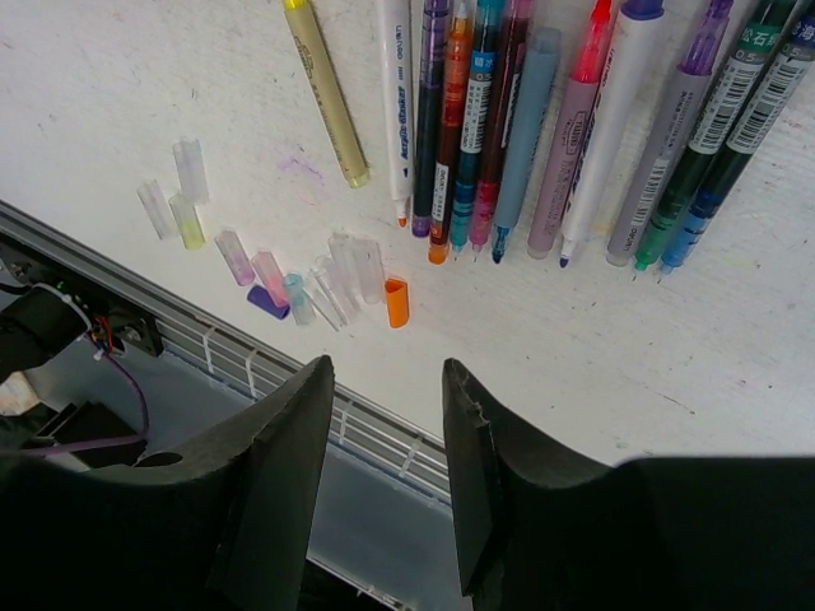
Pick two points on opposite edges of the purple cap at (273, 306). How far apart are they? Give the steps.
True span ≈ 3.3 cm
Edges: (250, 290), (287, 315)
Span in the image = √((287 − 250)² + (315 − 290)²) = 45 px
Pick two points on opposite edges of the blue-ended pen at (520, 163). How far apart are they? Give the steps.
True span ≈ 10.2 cm
Edges: (502, 259), (548, 28)
Span in the image = √((548 − 502)² + (259 − 28)²) = 236 px
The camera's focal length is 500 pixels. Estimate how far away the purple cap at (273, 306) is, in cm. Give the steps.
Distance from the camera = focal length × true span ÷ span in the image = 500 × 3.3 ÷ 45 = 36.7 cm
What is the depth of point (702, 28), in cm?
15.0
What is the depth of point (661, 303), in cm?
22.8
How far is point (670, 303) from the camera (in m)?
0.226
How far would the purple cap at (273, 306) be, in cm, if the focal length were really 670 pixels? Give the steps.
Distance from the camera = focal length × true span ÷ span in the image = 670 × 3.3 ÷ 45 = 49.1 cm
